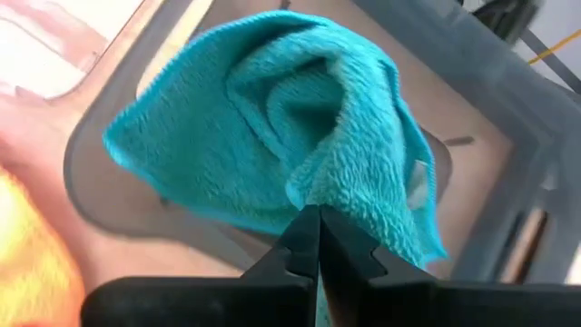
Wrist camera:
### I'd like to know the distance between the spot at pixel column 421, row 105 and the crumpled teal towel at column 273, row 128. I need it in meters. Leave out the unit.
0.125

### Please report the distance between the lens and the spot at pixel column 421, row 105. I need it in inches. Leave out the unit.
8.2

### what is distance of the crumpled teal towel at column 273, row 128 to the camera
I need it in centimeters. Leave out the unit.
13.7

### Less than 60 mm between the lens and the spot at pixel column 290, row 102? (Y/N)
N

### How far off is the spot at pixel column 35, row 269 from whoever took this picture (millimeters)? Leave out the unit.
133

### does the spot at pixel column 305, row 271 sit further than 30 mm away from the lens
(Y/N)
Y

